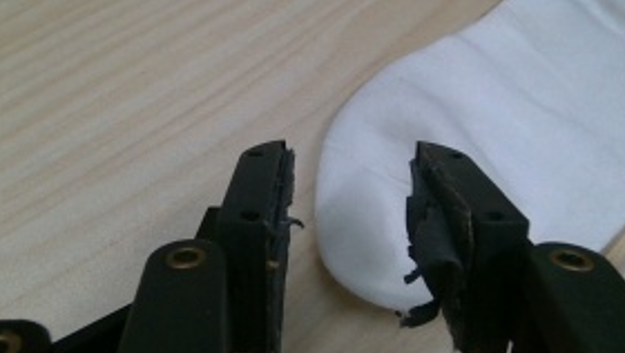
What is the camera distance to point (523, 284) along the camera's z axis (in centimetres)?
7.0

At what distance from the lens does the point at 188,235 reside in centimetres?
12.8

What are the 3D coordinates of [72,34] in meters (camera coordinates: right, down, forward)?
(-0.078, -0.046, 0.153)

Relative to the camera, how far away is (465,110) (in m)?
0.159

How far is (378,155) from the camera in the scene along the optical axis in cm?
13.2

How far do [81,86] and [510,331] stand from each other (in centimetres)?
13.3

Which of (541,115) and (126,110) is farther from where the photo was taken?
(541,115)

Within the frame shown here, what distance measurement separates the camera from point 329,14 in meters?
0.172

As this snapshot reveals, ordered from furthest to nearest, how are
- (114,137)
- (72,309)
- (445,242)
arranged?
(114,137), (72,309), (445,242)

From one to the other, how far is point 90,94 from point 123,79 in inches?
0.43

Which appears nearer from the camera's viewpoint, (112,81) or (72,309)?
(72,309)

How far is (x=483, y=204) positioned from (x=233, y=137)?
86 mm

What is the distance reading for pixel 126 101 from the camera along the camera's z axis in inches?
5.67

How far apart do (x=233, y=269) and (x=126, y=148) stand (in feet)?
0.259

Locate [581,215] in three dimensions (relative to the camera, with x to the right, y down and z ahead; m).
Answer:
(0.081, 0.012, 0.147)

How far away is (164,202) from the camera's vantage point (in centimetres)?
13.1

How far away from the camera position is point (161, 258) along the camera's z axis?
0.224 ft

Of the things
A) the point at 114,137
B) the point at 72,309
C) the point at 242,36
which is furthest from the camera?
the point at 242,36

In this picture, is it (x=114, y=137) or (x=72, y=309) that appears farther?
(x=114, y=137)

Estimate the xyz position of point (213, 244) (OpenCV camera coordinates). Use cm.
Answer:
(-1.5, 1.0, 7.1)

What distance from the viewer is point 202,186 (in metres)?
0.135

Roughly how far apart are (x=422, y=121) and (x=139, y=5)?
0.337 ft

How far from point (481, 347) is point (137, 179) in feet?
0.320
